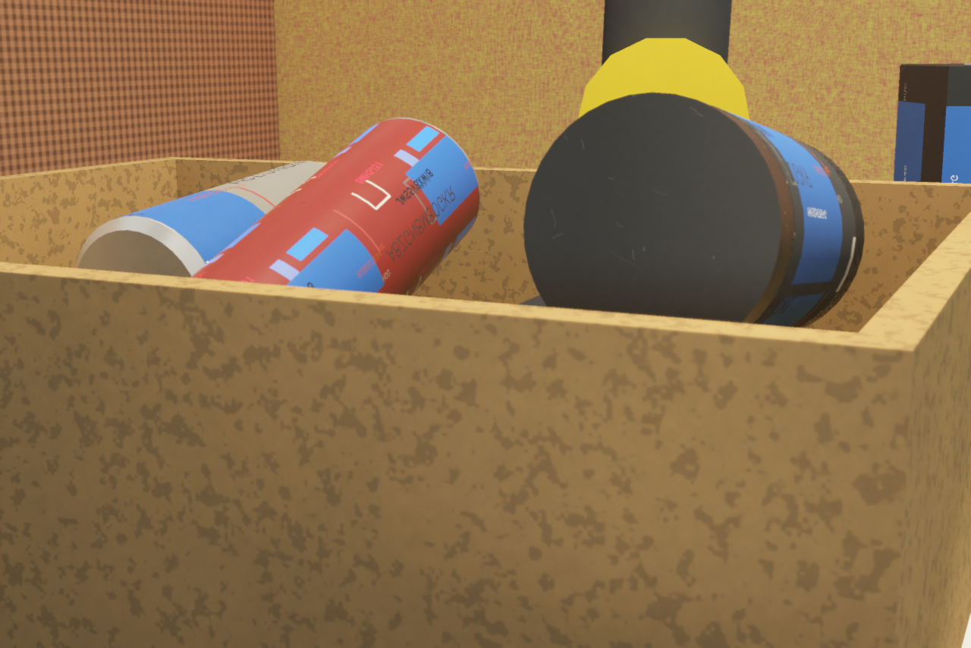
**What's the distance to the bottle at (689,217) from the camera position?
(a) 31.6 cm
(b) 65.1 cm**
a

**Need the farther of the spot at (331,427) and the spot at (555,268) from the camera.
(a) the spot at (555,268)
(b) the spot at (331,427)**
a

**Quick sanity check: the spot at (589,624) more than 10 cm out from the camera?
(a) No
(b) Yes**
b

